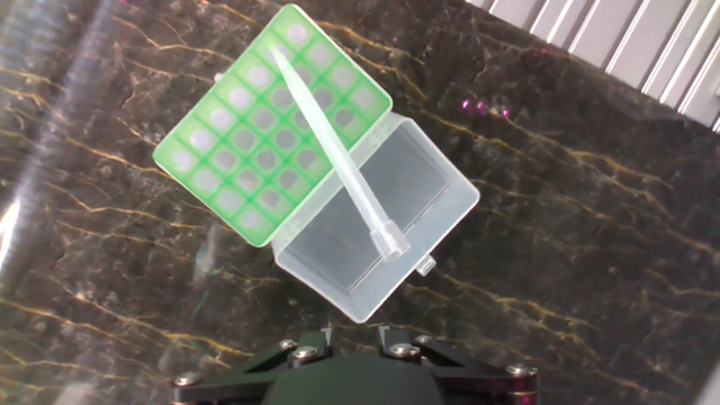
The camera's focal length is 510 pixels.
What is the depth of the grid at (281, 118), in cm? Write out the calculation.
Real size ≈ 12.3 cm
Opposite edges: (204, 202), (343, 51)
Size in the image = √((343 - 204)² + (202 - 51)²) = 205 px
Depth = focal length · real size / size in the image = 510 · 12.3 / 205 = 30.6 cm
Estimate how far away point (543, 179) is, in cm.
45.8
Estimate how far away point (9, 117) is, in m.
0.41
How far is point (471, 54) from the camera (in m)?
0.44
